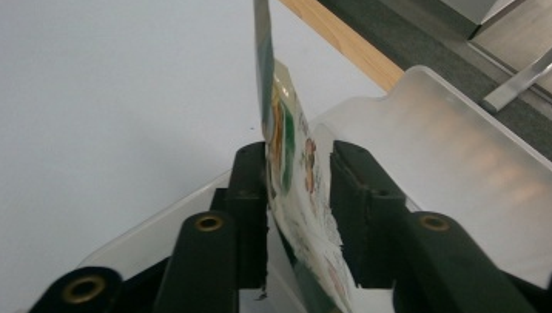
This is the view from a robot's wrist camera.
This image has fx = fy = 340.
**How much distance separates the camera from point (228, 239) in centimetres?**
6.6 centimeters

**I want to know how far point (134, 47) is from the camera. Measure in centimetres.**
30.5 centimeters

**Give me the depth of point (148, 45). Measure in centimetres.**
30.8 centimeters

**What's the depth of point (471, 198) in this frame in centimetres?**
22.7 centimeters

**Could you estimate how far point (475, 82) is from the camera in centimetres?**
132.2 centimeters

